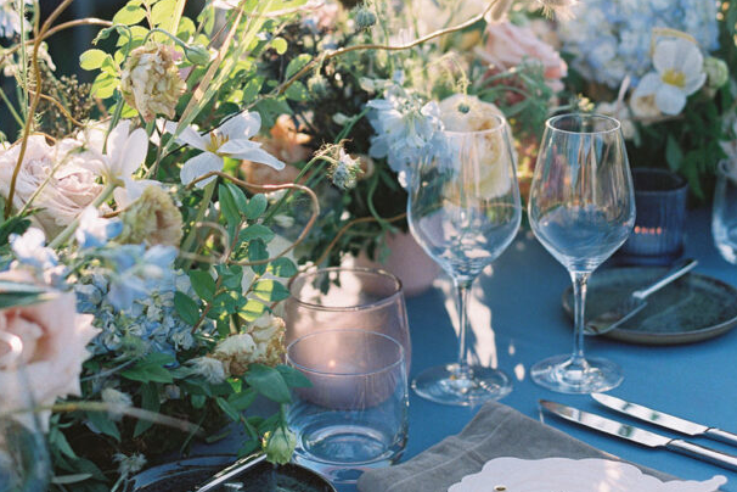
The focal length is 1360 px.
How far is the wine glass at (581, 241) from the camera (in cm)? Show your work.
Edge pixels: (581, 111), (581, 393)
True size: about 24.4 cm
Apparent size = 393 - 111 = 282 px
Distance = focal length * true size / apparent size = 1360 * 24.4 / 282 = 117.7 cm
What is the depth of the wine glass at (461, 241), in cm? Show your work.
Edge pixels: (463, 93), (463, 405)
True size: about 26.4 cm
Apparent size = 405 - 93 = 312 px
Distance = focal length * true size / apparent size = 1360 * 26.4 / 312 = 115.1 cm
